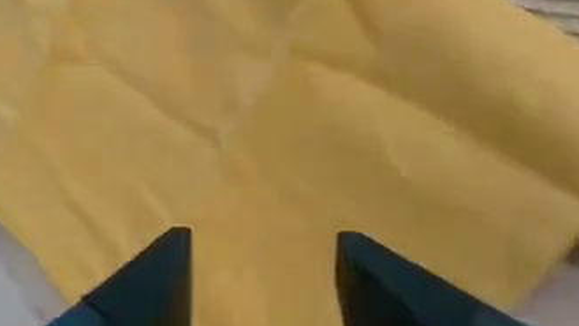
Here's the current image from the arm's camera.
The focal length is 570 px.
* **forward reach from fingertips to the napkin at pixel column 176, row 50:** 16.0 cm
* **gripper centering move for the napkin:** left: 2.9 cm, then up: 1.1 cm
